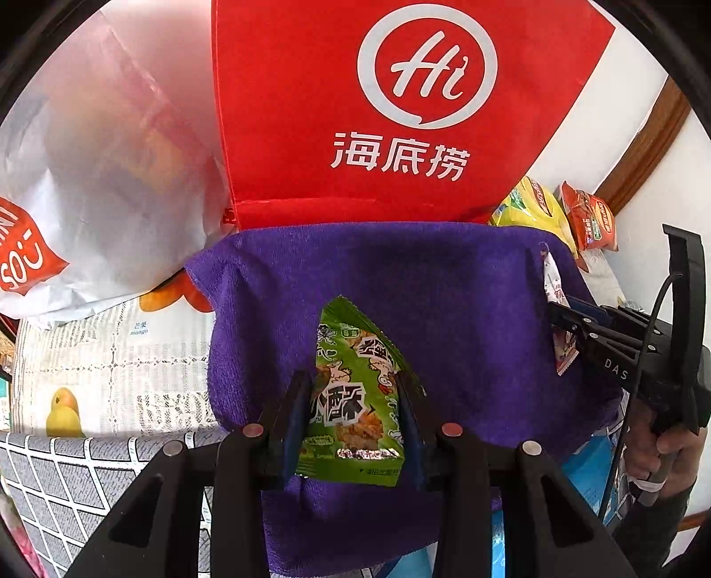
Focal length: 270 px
Where along the depth axis is pixel x=154, y=310, counting from the camera?
Answer:
about 16.9 cm
Please tell me the depth of pixel x=174, y=282 as seen from the camera.
Answer:
about 18.2 cm
I'd like the distance from the camera to pixel x=441, y=390.
Answer:
about 17.5 cm
What is the depth value of pixel x=217, y=393?
Answer:
about 12.1 cm
Find which of pixel x=499, y=259 and pixel x=179, y=102 lies farther from the camera.
Answer:
pixel x=499, y=259
